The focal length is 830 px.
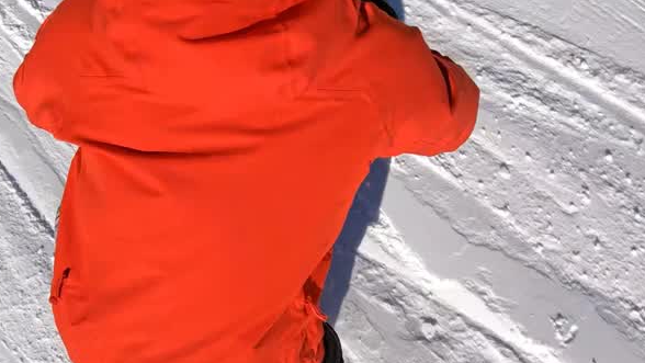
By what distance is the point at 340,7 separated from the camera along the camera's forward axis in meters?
1.27

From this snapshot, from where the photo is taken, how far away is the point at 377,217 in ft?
6.99

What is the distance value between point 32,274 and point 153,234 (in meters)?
1.05

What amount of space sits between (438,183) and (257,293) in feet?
3.20

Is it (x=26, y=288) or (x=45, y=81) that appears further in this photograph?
(x=26, y=288)

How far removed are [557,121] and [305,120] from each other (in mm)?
1167

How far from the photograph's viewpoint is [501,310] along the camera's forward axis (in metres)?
2.03

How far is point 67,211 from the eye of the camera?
141 cm

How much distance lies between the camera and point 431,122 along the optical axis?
1399 millimetres

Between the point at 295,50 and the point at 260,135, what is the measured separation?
13cm

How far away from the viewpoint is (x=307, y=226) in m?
1.30

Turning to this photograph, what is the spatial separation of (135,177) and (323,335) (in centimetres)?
57

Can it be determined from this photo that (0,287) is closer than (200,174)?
No

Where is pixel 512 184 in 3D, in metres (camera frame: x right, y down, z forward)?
(0.47, 0.01, 2.14)

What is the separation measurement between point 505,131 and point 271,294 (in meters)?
1.09

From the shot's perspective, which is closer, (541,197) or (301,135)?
(301,135)

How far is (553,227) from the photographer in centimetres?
210

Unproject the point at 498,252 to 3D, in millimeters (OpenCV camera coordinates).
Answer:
(423, 175, 2077)

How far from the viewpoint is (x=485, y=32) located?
231cm

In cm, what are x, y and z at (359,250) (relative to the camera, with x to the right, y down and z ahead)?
(9, 18, 211)

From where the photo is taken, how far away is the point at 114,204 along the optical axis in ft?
4.05
